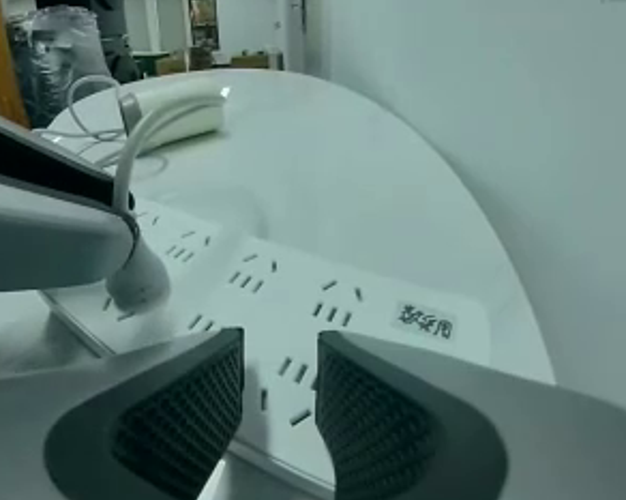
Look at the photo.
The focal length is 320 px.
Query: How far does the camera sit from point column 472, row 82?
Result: It's about 251 mm away.
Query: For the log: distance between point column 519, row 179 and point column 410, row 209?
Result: ~85 mm
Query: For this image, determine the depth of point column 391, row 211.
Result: Close to 249 mm.
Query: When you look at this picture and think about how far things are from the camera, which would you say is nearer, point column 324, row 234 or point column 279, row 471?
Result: Pretty sure it's point column 279, row 471.
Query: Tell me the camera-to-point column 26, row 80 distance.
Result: Around 1014 mm.
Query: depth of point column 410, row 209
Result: Its depth is about 251 mm.
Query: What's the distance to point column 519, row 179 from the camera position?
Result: Roughly 218 mm from the viewpoint.
